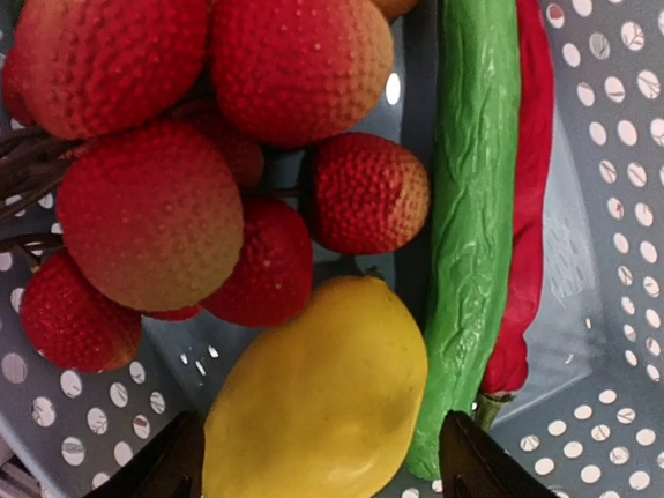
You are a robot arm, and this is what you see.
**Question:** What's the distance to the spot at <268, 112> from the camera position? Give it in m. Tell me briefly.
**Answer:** Seen from the camera, the spot at <268, 112> lies at a depth of 0.068 metres.

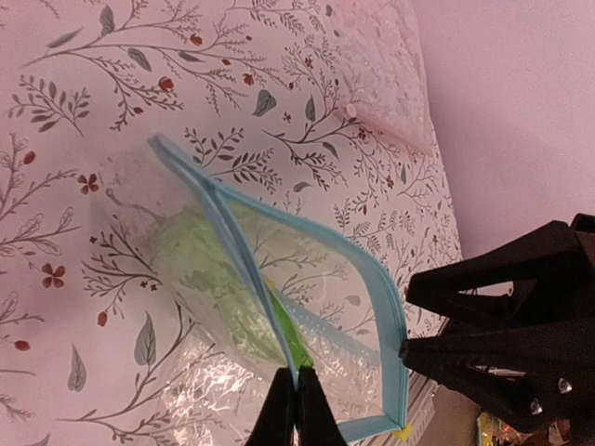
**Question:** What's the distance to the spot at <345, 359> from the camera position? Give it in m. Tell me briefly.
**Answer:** Seen from the camera, the spot at <345, 359> lies at a depth of 0.283 metres.

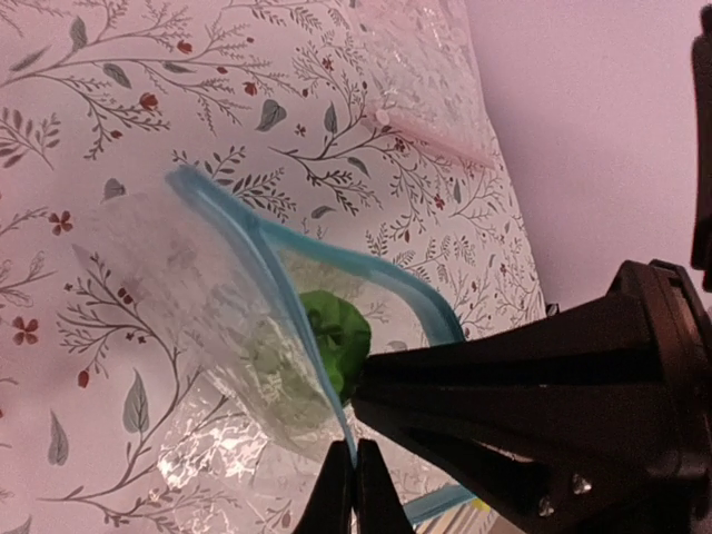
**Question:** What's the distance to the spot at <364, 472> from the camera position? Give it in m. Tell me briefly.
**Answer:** Seen from the camera, the spot at <364, 472> lies at a depth of 0.075 metres.

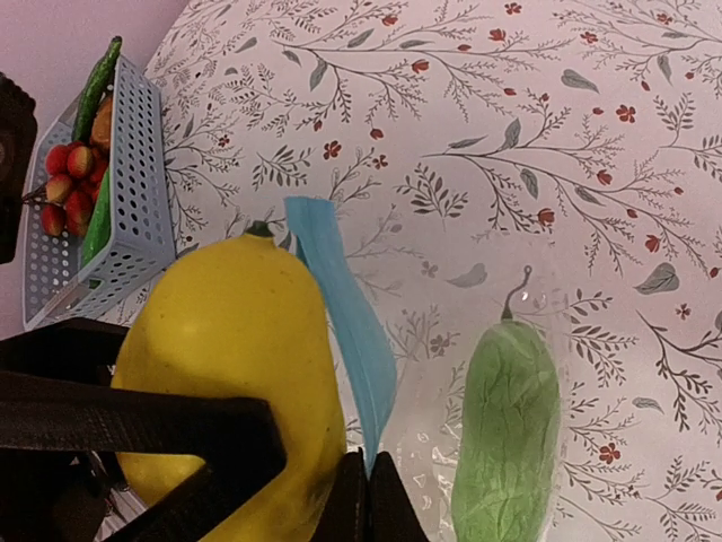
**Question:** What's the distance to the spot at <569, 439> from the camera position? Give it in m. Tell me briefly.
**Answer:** Seen from the camera, the spot at <569, 439> lies at a depth of 0.199 metres.

